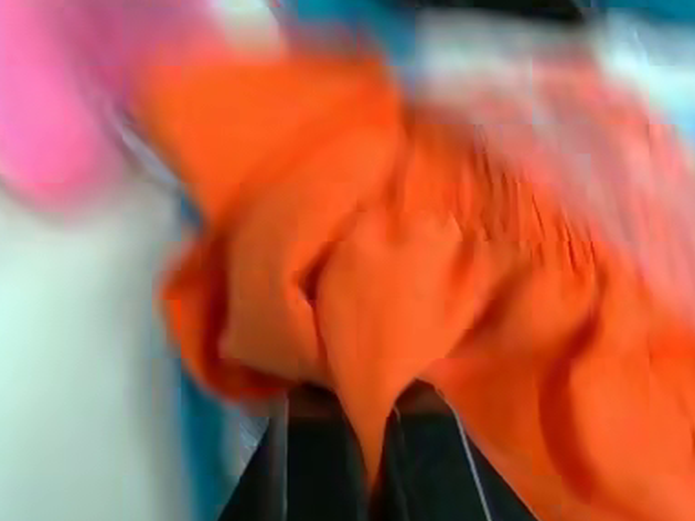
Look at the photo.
Query: the depth at point (313,170)? Measure in inches.
Result: about 4 in
Query: If I'm looking through this camera, how far away is point (289,426)? Measure in inches.
Result: about 3 in
Query: Using depth, how far is point (313,170) from point (289,426)? Measure in inches.
Result: about 2 in
